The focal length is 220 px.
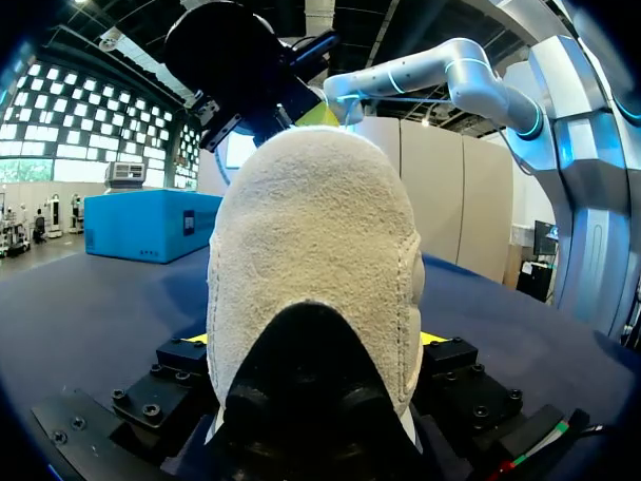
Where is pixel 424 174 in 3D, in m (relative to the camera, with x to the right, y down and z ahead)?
(1.078, -0.685, 2.070)

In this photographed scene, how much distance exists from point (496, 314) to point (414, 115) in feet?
21.103

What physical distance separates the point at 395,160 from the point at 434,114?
4.328 meters

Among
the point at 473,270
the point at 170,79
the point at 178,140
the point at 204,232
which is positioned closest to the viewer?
the point at 204,232

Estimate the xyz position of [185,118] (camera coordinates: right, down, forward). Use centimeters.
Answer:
(-431.1, -390.5, 538.0)

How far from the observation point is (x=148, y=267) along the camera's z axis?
1.025 ft

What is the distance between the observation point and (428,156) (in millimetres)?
2042

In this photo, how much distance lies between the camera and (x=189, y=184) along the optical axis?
232.46 inches

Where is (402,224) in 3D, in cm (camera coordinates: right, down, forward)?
(2.4, -0.5, 6.2)

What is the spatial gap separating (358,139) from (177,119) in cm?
781.7

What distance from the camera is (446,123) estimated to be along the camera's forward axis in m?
4.750

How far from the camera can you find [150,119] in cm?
432.9

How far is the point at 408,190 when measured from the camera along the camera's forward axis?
209.7cm

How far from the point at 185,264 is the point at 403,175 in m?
2.150

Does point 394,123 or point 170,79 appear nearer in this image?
point 394,123

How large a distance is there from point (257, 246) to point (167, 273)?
0.339 meters

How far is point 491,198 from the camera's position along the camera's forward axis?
206.4 centimetres

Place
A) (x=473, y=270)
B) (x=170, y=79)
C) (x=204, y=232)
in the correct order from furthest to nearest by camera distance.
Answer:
(x=170, y=79), (x=473, y=270), (x=204, y=232)

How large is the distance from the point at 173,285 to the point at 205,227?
1.009 feet

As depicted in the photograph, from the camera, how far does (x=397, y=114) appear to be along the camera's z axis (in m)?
5.178

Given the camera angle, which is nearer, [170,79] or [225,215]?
[225,215]

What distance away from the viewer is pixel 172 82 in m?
3.690

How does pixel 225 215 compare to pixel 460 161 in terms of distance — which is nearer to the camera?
pixel 225 215
